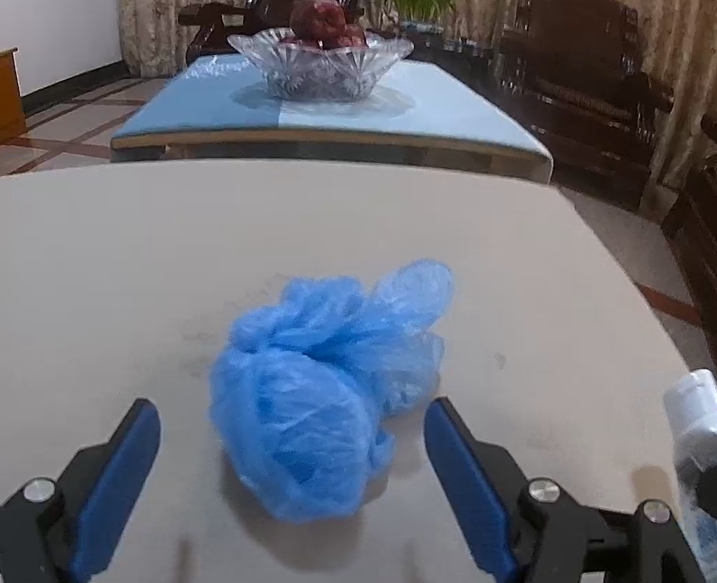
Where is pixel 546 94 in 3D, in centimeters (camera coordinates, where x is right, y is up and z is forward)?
(87.3, 86.8, 166.4)

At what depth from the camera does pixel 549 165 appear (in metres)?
0.533

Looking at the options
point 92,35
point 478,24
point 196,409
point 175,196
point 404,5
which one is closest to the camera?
point 196,409

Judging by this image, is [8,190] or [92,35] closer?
[8,190]

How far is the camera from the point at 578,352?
232mm

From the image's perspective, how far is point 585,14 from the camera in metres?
1.778

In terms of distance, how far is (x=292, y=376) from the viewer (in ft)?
0.439

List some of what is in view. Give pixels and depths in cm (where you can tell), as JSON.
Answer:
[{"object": "blue cloth", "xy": [332, 111], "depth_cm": 53.5}, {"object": "glass fruit bowl", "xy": [323, 62]}, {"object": "crumpled blue plastic bag", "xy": [318, 390], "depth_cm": 13.2}]

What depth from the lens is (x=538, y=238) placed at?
32.7 centimetres

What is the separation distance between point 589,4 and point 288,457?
267.8cm

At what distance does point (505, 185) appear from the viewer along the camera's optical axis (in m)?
0.400

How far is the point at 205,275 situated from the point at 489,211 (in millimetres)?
234

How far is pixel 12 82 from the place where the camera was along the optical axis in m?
1.817

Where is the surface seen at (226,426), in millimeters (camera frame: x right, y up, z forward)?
(-43, -45, 133)

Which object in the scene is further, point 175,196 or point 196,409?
point 175,196

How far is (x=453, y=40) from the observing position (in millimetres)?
1786

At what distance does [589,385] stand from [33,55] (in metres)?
3.619

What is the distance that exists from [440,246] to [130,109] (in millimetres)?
2692
